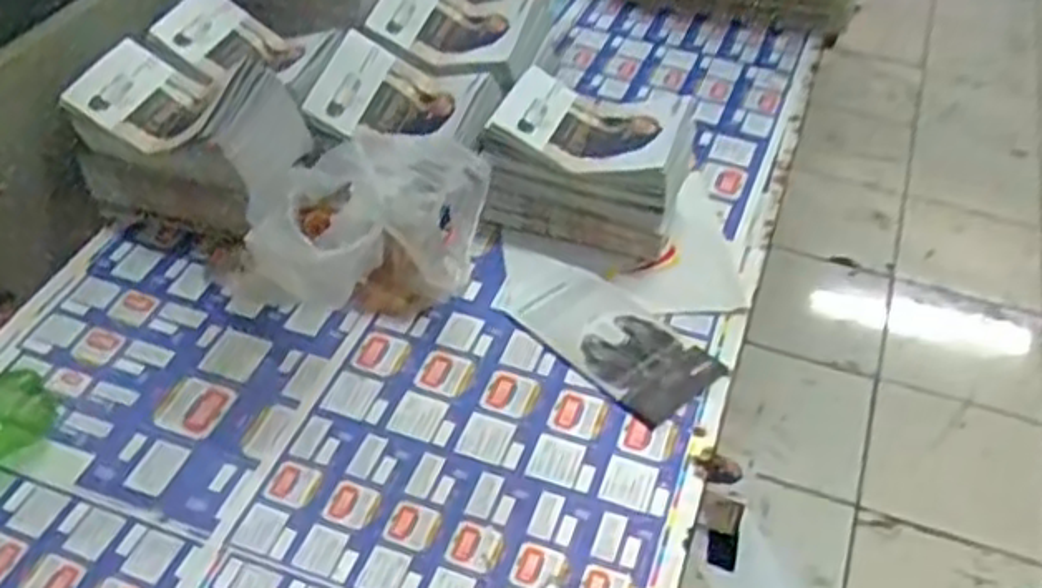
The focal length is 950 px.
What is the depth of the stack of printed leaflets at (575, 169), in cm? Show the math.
Edges: (483, 132), (686, 176)
Physical span ≈ 20.2 cm
Apparent span = √((686 − 483)² + (176 − 132)²) = 208 px
Depth = focal length × physical span / apparent span = 950 × 20.2 / 208 = 92.3 cm
